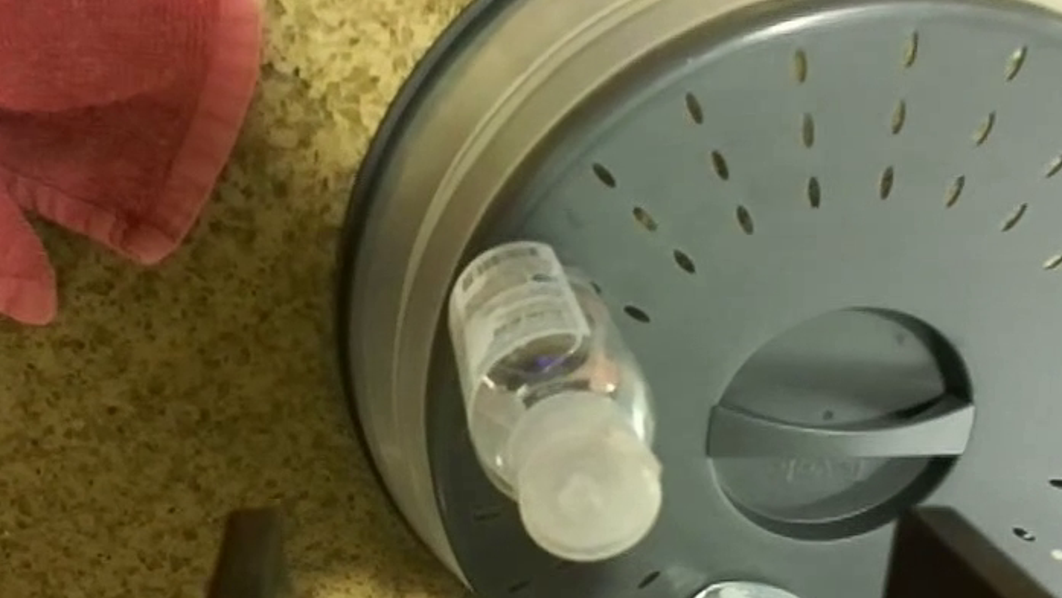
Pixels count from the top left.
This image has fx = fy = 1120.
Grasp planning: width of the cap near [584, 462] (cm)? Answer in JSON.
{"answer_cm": 2.4}
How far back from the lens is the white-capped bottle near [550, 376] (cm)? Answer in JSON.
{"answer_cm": 20.3}
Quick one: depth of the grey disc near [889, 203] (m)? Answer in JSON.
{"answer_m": 0.261}
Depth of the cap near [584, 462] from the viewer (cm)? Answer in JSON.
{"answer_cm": 18.6}
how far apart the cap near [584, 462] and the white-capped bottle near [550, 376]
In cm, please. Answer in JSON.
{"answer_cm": 2.3}
